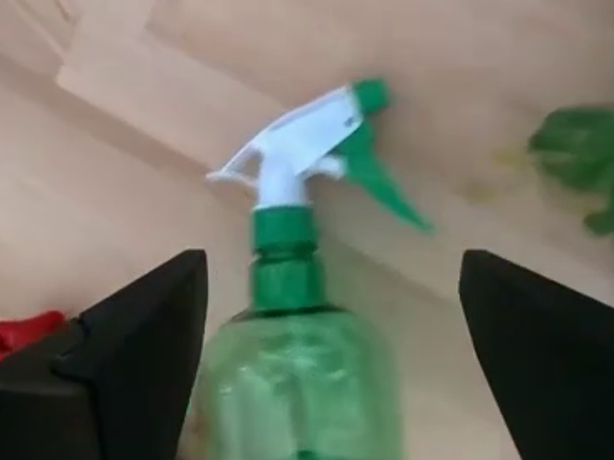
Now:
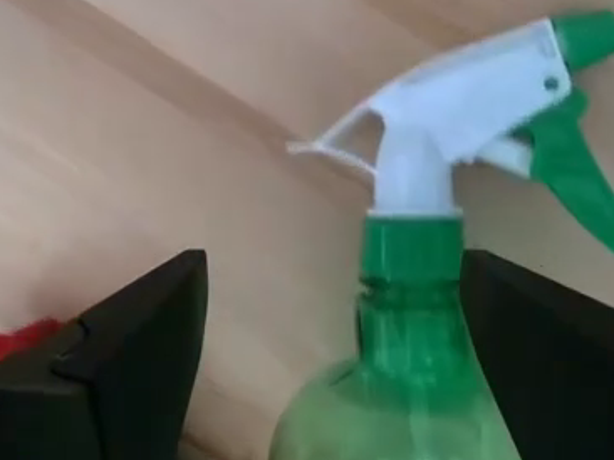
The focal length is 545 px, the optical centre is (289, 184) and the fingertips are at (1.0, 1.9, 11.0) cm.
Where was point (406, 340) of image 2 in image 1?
[280, 278]
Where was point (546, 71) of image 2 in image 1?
[347, 114]
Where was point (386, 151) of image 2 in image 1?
[264, 171]
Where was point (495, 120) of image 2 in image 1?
[322, 145]
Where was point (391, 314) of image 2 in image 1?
[271, 265]
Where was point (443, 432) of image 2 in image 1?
[310, 328]
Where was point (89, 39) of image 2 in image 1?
[85, 121]
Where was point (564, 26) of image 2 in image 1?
[356, 88]
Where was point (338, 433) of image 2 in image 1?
[239, 344]
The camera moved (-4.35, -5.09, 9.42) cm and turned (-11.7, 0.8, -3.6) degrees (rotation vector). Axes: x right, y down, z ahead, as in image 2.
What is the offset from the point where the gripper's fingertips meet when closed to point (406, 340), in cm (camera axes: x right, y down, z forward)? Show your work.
Same point in image 1: (280, 278)
Lens distortion: small
With the camera's turn undone = (280, 278) rotated by (11.7, -0.8, 3.6) degrees = (270, 165)
Shift in y = 165 − 340 = -175 px
Pixels from centre = 165 − 184 = -19 px
Depth = (focal length × move down − pixels from centre × move ahead) ÷ shift = (545 × (-5.09) − (-19) × 9.42) ÷ (-175) = (-2774.05 − (-178.98)) ÷ (-175) = -2595.07 ÷ (-175) = 14.8 cm
Right of the camera = (x − centre x) × depth ÷ focal length = (406 − 289) × 14.8 ÷ 545 = 3.2 cm
Down from the camera = (y − centre y) × depth ÷ focal length = (340 − 184) × 14.8 ÷ 545 = 4.2 cm
From the fingertips = (right, down, depth) − fingertips = (3.2, 4.2, 14.8) − (1.0, 1.9, 11.0) = (2.2, 2.3, 3.8) cm
Between the fingers? no
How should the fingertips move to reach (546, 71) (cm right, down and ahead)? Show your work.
Same point in image 1: (347, 114)
Lens distortion: small
With the camera's turn undone = (347, 114) rotated by (11.7, -0.8, 3.6) degrees = (350, 0)
Shift in x = 350 − 546 = -196 px
Pixels from centre = 350 − 289 = 61 px
Depth = (focal length × move right − pixels from centre × move ahead) ÷ shift = (545 × (-4.35) − 61 × 9.42) ÷ (-196) = (-2370.75 − 574.62) ÷ (-196) = -2945.37 ÷ (-196) = 15.0 cm
Right of the camera = (x − centre x) × depth ÷ focal length = (546 − 289) × 15.0 ÷ 545 = 7.1 cm
Down from the camera = (y − centre y) × depth ÷ focal length = (71 − 184) × 15.0 ÷ 545 = -3.1 cm
From the fingertips = (right, down, depth) − fingertips = (7.1, -3.1, 15.0) − (1.0, 1.9, 11.0) = (6.1, -5.0, 4.0) cm
Between the fingers? no
